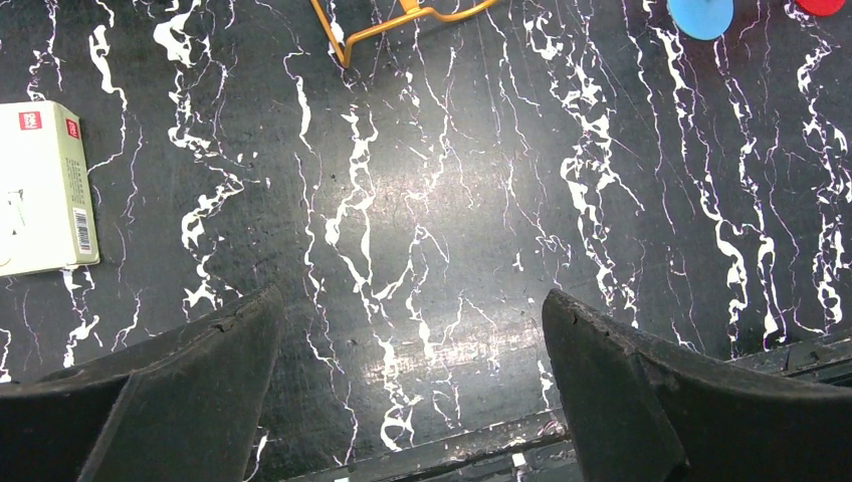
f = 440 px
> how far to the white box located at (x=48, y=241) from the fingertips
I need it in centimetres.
About 27.5 cm straight-line.
